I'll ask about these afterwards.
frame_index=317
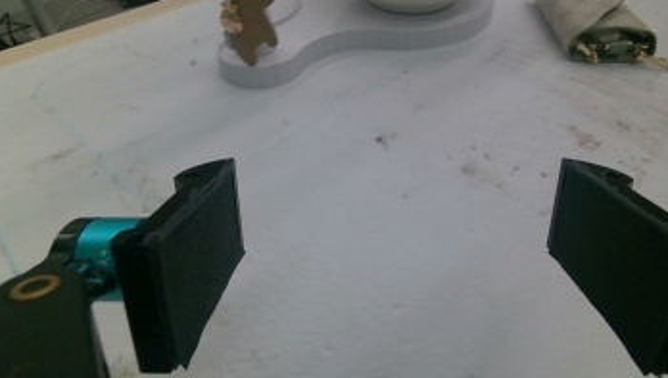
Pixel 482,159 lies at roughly 22.0 cm from the camera.
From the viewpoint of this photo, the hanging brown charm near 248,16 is 24.5 cm away.
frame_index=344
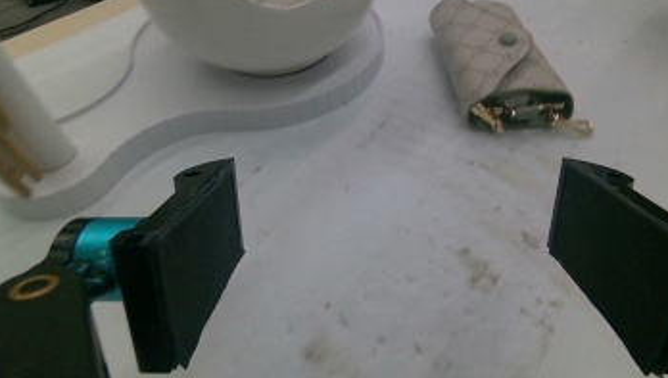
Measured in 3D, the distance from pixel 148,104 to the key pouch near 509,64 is 20.2 cm.
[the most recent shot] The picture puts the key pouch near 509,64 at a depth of 22.2 cm.
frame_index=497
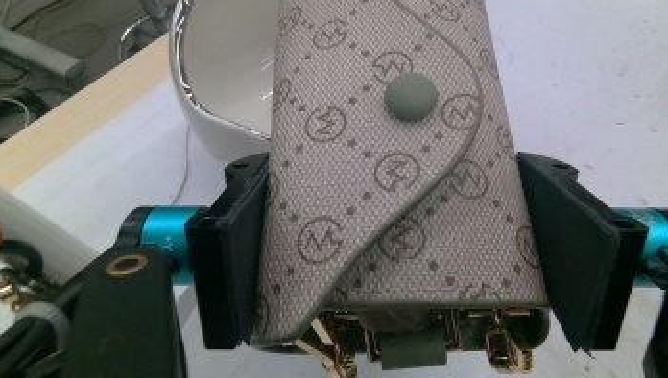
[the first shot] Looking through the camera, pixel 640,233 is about 7.2 cm away.
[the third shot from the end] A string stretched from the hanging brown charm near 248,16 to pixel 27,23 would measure 180.5 cm.
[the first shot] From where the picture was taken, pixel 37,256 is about 19.0 cm away.
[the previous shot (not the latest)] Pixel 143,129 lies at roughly 22.6 cm from the camera.
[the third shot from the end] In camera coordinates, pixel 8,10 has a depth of 171.2 cm.
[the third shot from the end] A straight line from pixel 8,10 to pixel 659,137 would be 220.5 cm long.
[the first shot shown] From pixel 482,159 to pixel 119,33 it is 29.7 cm.
